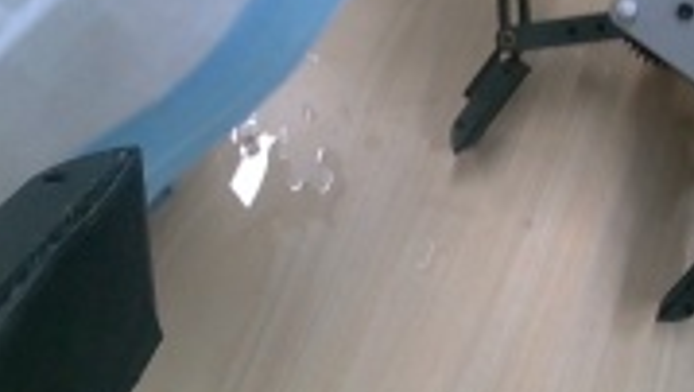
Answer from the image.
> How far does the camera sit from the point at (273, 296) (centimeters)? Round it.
approx. 31 cm
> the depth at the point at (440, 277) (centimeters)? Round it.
approx. 31 cm
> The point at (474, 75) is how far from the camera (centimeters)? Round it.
approx. 31 cm
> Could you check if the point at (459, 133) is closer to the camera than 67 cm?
yes
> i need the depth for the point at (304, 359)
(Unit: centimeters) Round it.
approx. 30 cm
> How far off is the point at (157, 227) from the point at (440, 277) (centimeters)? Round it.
approx. 11 cm
